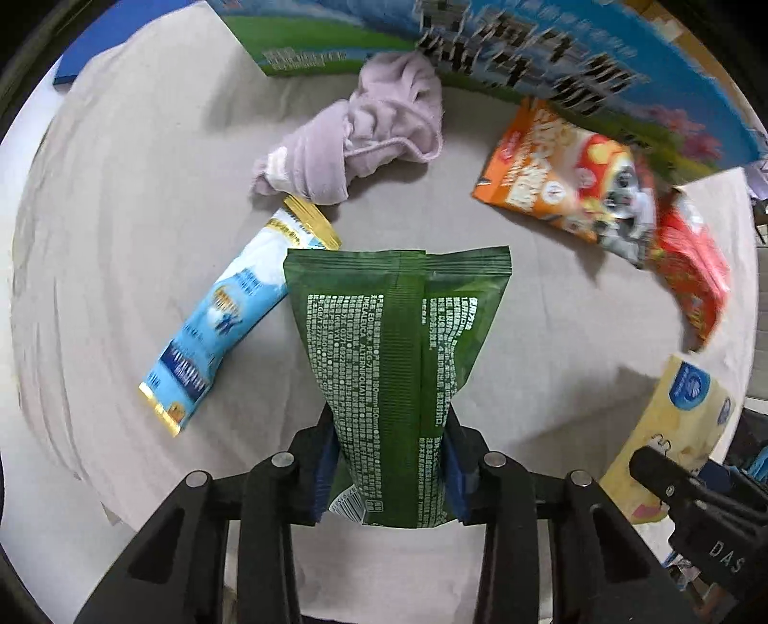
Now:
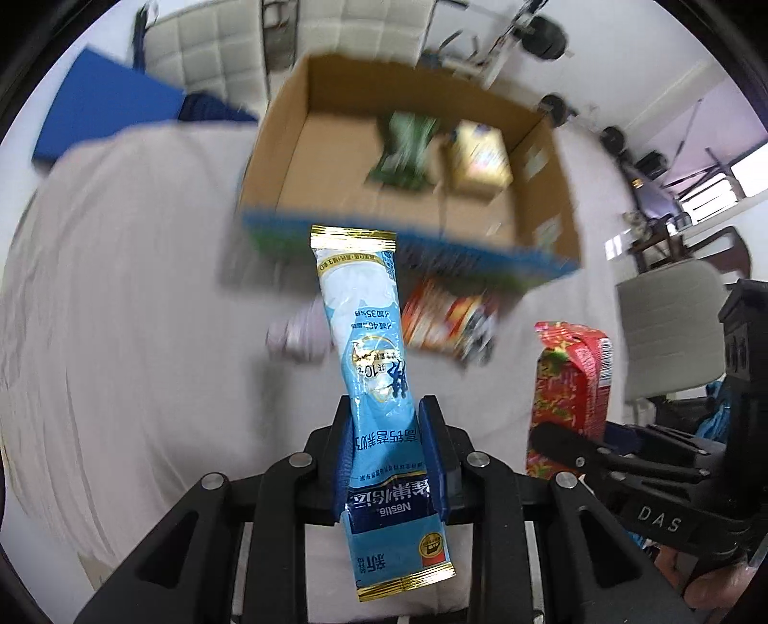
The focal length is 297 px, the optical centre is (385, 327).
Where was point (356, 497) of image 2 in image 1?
moved
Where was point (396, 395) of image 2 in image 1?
moved
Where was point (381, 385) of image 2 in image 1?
moved
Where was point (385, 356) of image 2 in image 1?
moved
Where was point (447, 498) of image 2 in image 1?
on the gripper
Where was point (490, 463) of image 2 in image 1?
on the gripper
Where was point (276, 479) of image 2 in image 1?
on the gripper
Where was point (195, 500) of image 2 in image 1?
on the gripper
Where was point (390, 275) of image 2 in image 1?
moved
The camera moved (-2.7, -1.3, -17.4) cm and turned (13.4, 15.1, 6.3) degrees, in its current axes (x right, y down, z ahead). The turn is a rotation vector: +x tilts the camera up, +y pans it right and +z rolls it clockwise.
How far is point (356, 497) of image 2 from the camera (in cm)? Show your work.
Match in image 1: it moved, so can't triangulate
Depth by eye ≈ 9.9 cm
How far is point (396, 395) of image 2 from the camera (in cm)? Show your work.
Match in image 1: it moved, so can't triangulate
Depth by eye ≈ 11.3 cm
